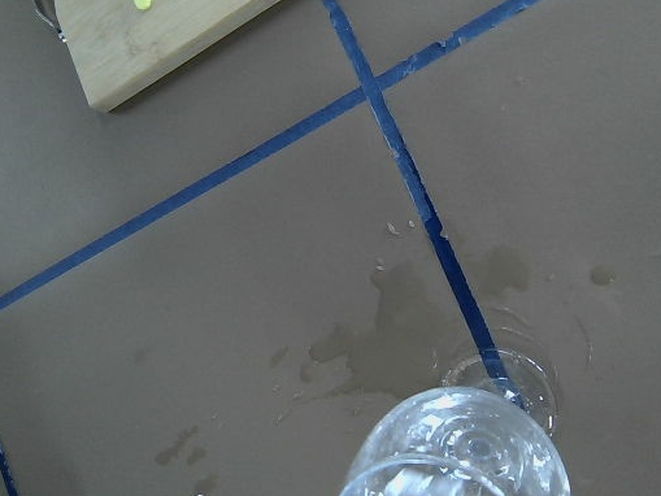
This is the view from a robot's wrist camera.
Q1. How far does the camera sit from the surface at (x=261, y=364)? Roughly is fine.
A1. 408 mm

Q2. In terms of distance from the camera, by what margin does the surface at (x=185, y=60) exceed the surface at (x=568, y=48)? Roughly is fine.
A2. 86 mm

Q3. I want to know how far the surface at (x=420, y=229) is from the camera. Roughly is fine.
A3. 370 mm

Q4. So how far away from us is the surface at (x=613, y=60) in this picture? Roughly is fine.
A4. 333 mm

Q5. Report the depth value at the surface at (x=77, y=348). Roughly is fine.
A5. 464 mm

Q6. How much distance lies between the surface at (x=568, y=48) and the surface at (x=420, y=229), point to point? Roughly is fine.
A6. 132 mm

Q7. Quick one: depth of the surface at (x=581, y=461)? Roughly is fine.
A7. 333 mm

